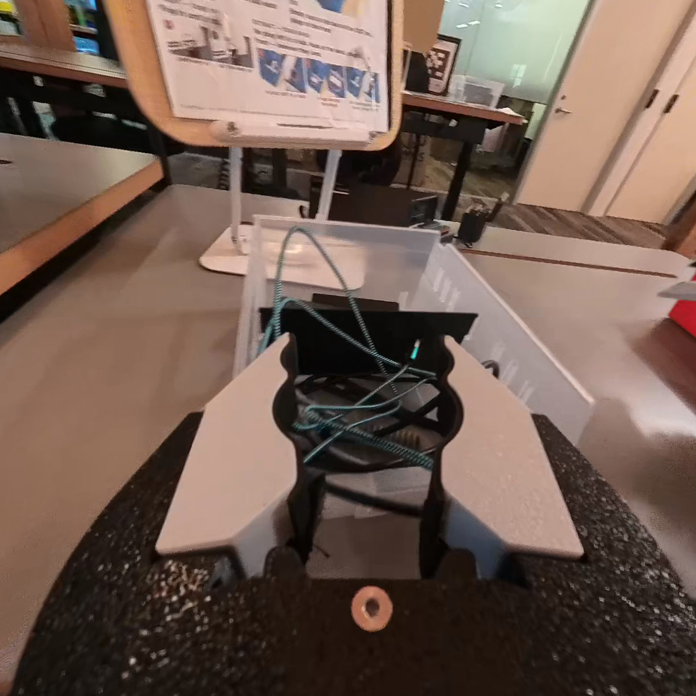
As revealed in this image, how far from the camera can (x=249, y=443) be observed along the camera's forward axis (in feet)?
0.269

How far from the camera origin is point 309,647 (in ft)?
0.143

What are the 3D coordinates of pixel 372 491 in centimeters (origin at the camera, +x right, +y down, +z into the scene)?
(1.8, 10.6, 24.3)

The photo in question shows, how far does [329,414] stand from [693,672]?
10.73 inches

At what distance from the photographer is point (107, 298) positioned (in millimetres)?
402

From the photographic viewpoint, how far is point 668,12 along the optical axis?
3094mm

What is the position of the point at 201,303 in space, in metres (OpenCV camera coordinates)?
(-0.169, -0.050, 0.415)

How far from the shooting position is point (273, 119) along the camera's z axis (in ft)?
1.332

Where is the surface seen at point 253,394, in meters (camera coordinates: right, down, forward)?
(-0.026, 0.014, 0.098)

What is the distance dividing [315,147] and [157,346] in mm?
310

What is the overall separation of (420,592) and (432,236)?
40.5 centimetres

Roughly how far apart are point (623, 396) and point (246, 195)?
730 mm

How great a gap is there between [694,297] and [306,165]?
12.743 ft

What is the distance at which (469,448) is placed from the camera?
0.257ft

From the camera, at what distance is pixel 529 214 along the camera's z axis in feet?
12.312

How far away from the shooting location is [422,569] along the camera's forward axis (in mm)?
207

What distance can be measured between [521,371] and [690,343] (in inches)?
17.90

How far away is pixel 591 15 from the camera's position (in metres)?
3.048
